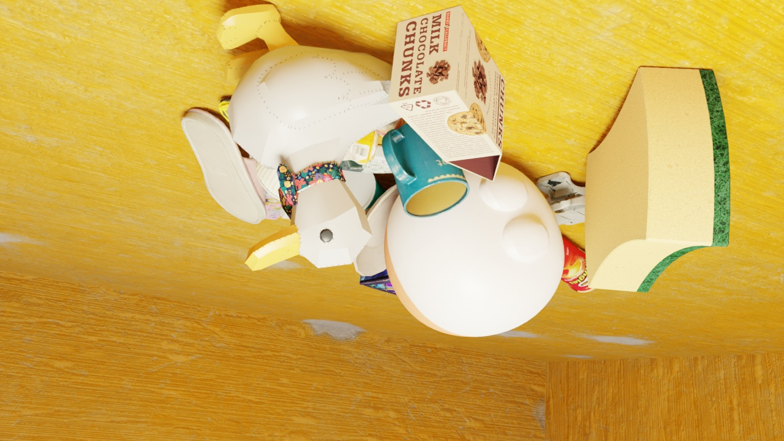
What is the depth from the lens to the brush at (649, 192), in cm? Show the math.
Edges: (646, 66), (646, 291)
Actual span across the view ≈ 26.7 cm
Span in the image = 291 − 66 = 225 px
Focal length ≈ 560 px
Depth = focal length × actual span ÷ span in the image = 560 × 26.7 ÷ 225 = 66.5 cm
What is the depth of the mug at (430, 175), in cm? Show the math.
Edges: (405, 123), (440, 213)
Actual span across the view ≈ 11.9 cm
Span in the image = √((440 − 405)² + (213 − 123)²) = 97 px
Depth = focal length × actual span ÷ span in the image = 560 × 11.9 ÷ 97 = 68.7 cm
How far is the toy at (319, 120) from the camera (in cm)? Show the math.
Edges: (272, 5), (304, 258)
Actual span across the view ≈ 26.2 cm
Span in the image = √((304 − 272)² + (258 − 5)²) = 255 px
Depth = focal length × actual span ÷ span in the image = 560 × 26.2 ÷ 255 = 57.5 cm
